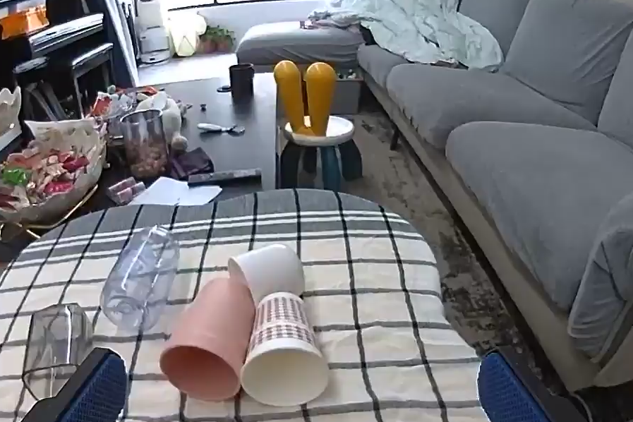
The estimated width of the pink cup at <199, 365> is 6.5 cm.
The depth at the pink cup at <199, 365> is 37.1 cm.
From the viewpoint of this photo, the white paper cup at <286, 368> is 34.4 cm away.
A straight line from the pink cup at <199, 365> to the white paper cup at <286, 368> would be 8.4 cm long.
